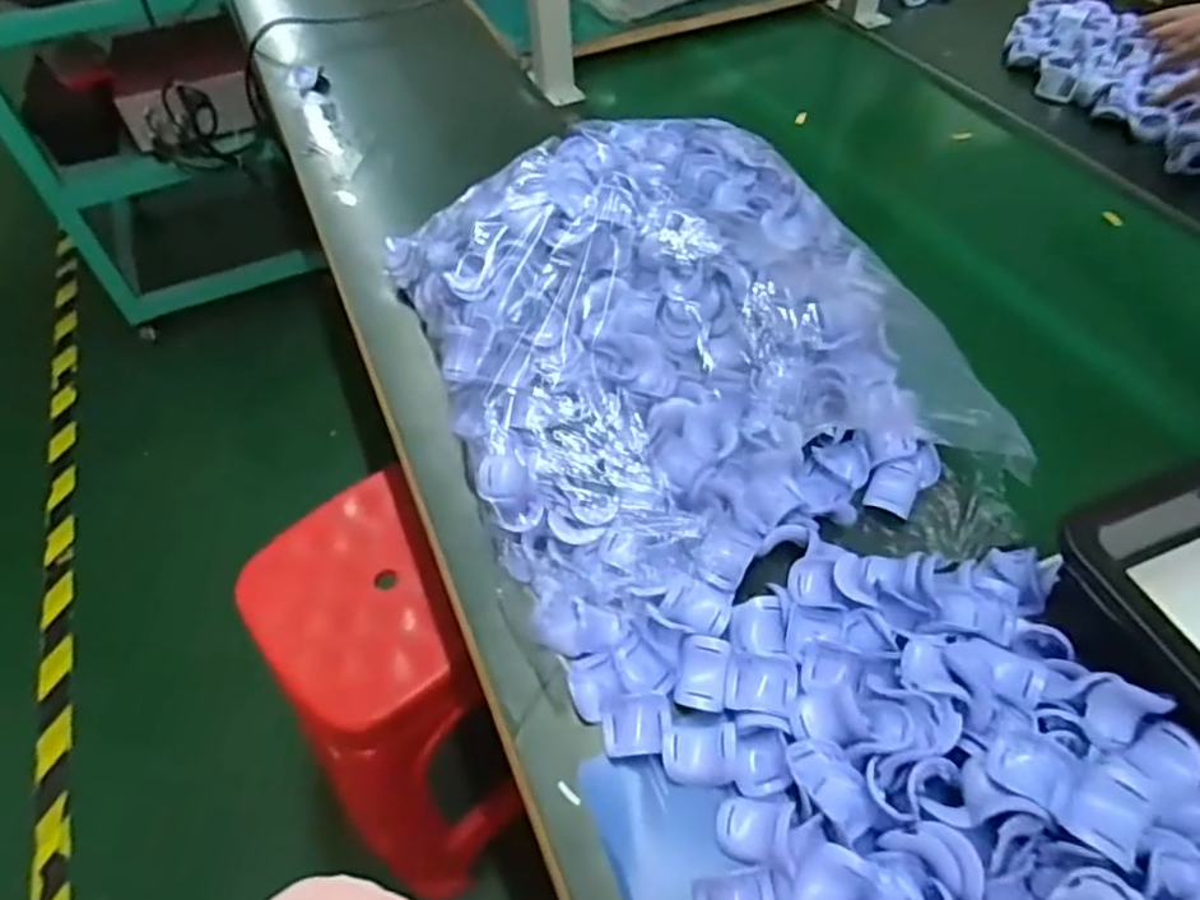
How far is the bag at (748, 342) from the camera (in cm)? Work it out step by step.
Endpoints: (503, 566), (961, 349)
Physical size ≈ 35.3 cm
Size in the image = √((961 - 503)² + (566 - 349)²) = 507 px
Focal length ≈ 750 px
Depth = focal length × physical size / size in the image = 750 × 35.3 / 507 = 52.2 cm
